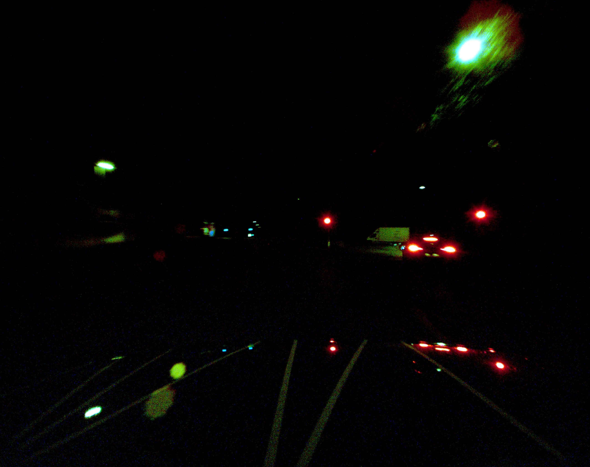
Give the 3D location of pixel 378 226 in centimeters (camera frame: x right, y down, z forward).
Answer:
(1881, -212, 4737)

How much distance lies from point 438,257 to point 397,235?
26.5 meters

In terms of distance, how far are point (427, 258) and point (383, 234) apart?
26973 millimetres

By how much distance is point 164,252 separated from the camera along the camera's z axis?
1577 centimetres

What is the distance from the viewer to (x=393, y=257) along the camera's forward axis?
60.3 ft

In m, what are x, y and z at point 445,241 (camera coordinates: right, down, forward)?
(30.06, 1.13, 41.66)

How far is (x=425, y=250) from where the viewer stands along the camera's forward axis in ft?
27.7

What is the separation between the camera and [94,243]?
13.6 meters

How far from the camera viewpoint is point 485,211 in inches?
2217

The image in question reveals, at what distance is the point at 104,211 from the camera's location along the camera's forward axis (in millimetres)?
15193

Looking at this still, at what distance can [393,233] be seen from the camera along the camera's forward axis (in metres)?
33.0

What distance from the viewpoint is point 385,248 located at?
32.3 m

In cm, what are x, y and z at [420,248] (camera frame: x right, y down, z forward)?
(532, 54, 887)

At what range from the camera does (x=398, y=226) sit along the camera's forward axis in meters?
45.4
